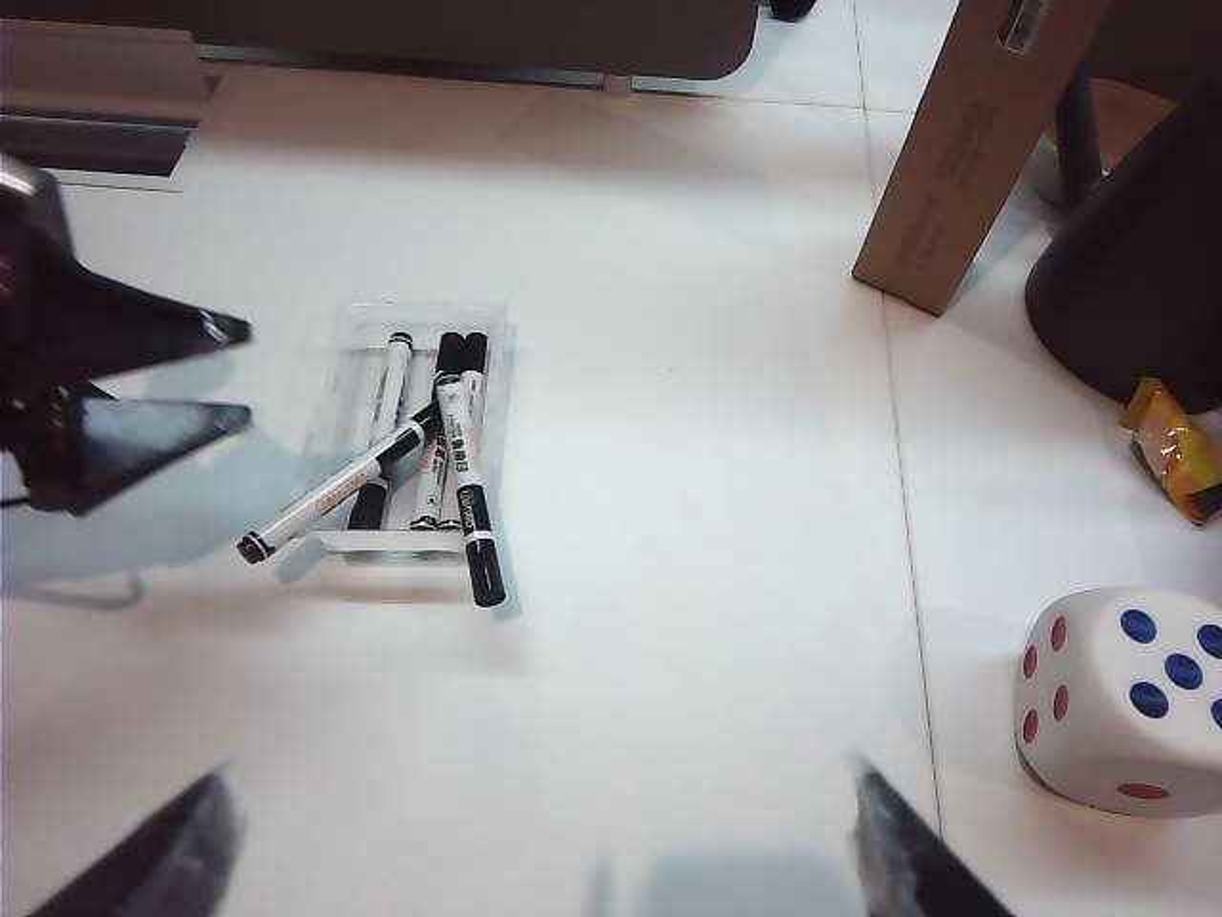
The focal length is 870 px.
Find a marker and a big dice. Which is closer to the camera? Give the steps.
Marker: pixel (260, 543), depth ≈ 42.5 cm
Big dice: pixel (1117, 696), depth ≈ 36.4 cm
Comparison: 36.4 < 42.5
Answer: big dice
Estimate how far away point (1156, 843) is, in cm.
40.9
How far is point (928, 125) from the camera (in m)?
0.498
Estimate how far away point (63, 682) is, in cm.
43.5
